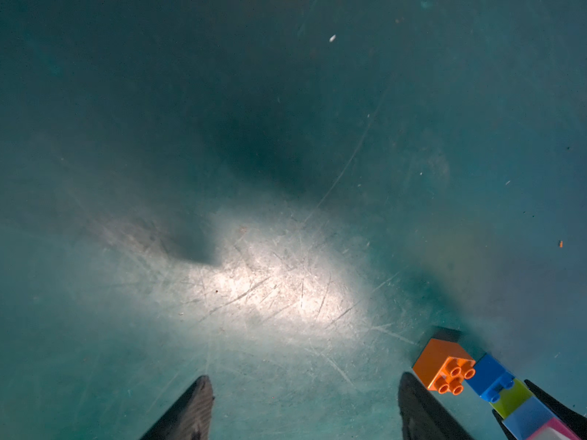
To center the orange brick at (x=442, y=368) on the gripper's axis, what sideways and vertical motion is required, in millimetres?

102 mm to the right / 78 mm down

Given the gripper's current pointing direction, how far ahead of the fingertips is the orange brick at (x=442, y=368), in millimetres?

58 mm

